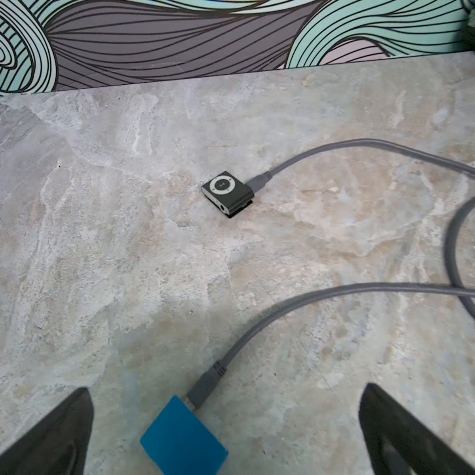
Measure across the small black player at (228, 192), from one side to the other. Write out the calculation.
Physical span ≈ 3.1 cm
Opposite edges: (215, 205), (240, 181)
Apparent span = sqrt((240 - 215)^2 + (205 - 181)^2) = 35 px
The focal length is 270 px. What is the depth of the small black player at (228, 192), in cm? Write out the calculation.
Depth = focal length * physical span / apparent span = 270 * 3.1 / 35 = 23.9 cm
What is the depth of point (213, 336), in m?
0.181
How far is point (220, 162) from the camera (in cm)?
27.1
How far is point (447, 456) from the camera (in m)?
0.063
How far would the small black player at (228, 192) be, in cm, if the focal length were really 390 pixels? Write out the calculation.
Depth = focal length * physical span / apparent span = 390 * 3.1 / 35 = 34.5 cm
